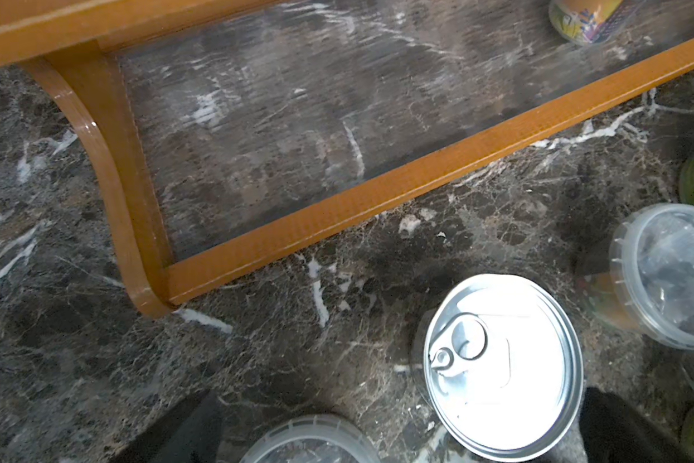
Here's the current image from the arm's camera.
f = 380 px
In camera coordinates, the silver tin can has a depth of 17.6 cm.
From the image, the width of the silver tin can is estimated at 7.5 cm.
